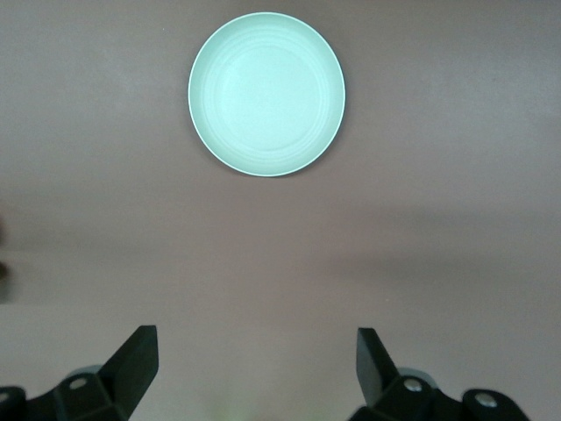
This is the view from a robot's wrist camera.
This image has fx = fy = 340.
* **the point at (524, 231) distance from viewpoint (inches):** 21.9
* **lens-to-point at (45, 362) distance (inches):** 24.7
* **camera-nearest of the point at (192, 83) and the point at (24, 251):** point at (192, 83)
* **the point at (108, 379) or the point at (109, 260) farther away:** point at (109, 260)
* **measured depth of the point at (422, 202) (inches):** 21.6
